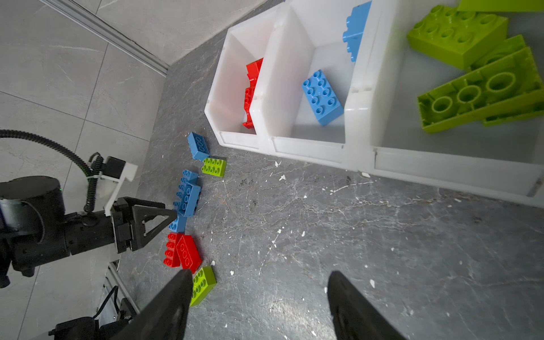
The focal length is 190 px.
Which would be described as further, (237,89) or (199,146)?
(199,146)

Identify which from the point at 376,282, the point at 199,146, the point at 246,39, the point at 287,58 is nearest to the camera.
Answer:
the point at 376,282

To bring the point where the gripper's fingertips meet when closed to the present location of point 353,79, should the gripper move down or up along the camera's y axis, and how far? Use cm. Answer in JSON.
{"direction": "up", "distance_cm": 12.4}

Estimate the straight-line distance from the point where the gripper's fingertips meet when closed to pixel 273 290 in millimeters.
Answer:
195

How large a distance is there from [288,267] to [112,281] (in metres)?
0.700

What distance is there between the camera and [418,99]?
0.580 ft

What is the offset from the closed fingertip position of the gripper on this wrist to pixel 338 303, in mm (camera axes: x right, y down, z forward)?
(34, 3, -13)

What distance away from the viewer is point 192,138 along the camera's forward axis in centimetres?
42.7

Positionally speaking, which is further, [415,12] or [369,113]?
[415,12]

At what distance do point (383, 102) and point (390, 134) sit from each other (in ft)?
0.135

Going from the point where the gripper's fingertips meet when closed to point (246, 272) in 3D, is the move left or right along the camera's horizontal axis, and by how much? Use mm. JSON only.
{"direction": "left", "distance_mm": 21}

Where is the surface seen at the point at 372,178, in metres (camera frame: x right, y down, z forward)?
(0.124, 0.008, 0.210)

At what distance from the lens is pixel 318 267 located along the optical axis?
0.746 ft

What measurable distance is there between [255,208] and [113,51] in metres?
0.773

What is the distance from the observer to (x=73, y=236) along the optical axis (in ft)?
0.942

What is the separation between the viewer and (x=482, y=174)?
0.132 metres

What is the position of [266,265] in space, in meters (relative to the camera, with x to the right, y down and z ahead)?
(0.008, 0.129, 0.274)

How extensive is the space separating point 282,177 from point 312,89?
4.78 inches

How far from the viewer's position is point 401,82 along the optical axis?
0.680 ft

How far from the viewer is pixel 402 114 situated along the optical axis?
7.89 inches

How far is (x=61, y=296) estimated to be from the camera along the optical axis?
1.997 ft

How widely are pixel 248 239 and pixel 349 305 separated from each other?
0.805 ft

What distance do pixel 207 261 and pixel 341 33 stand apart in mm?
403

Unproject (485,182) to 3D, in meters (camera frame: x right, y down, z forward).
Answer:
(0.158, 0.008, 0.133)

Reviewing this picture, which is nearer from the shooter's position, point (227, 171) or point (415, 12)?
point (415, 12)

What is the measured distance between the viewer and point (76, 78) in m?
0.607

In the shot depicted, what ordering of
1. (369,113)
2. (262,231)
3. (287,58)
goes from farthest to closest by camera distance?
(262,231)
(287,58)
(369,113)
